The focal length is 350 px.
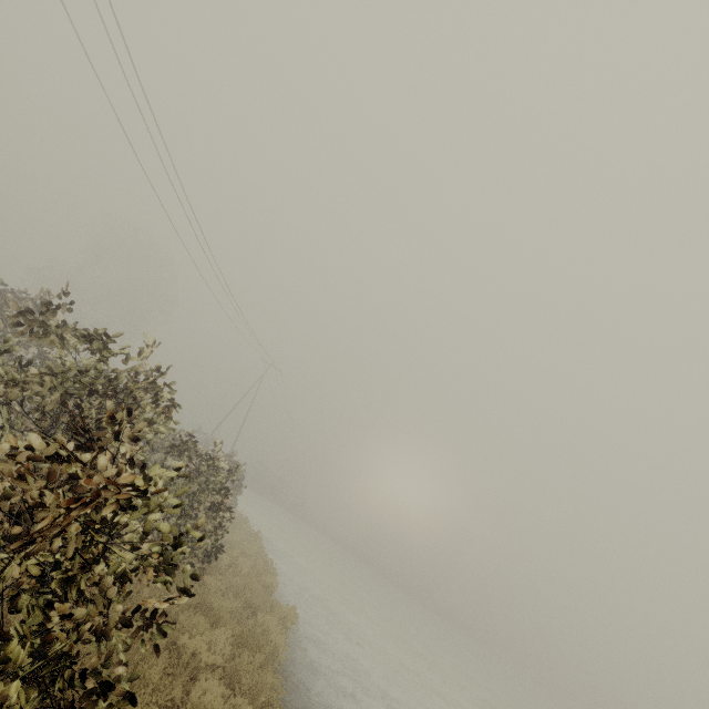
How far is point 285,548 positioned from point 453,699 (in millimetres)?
12075

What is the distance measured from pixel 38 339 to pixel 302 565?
21.7 meters

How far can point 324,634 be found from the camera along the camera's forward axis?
12445 millimetres

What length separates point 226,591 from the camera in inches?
363

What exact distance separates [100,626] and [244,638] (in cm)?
622

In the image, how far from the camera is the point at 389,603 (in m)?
33.2

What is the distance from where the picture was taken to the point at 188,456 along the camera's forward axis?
8.40m

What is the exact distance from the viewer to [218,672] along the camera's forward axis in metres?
5.79

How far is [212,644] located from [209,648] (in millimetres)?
286

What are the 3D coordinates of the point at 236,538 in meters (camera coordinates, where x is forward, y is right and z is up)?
(13.91, -4.63, -7.24)

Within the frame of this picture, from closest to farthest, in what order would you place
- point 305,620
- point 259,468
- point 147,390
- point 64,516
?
point 64,516, point 147,390, point 305,620, point 259,468

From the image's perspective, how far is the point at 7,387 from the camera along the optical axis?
4.89m

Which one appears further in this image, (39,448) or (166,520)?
(166,520)

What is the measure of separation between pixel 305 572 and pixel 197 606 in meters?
15.0

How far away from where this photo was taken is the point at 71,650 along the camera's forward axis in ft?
7.23

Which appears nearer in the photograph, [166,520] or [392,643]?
[166,520]

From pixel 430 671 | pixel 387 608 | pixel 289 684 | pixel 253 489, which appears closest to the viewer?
pixel 289 684

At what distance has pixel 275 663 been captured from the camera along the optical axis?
754 centimetres

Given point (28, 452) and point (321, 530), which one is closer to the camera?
point (28, 452)
